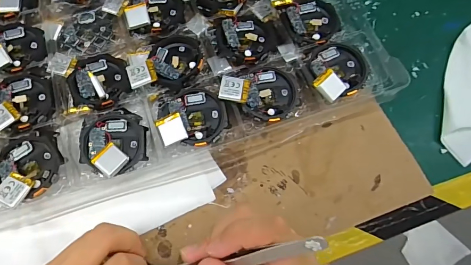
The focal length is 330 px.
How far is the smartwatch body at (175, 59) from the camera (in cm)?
29.7
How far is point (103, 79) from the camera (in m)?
0.28
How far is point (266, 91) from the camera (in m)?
0.28
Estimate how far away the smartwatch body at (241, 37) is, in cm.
30.8
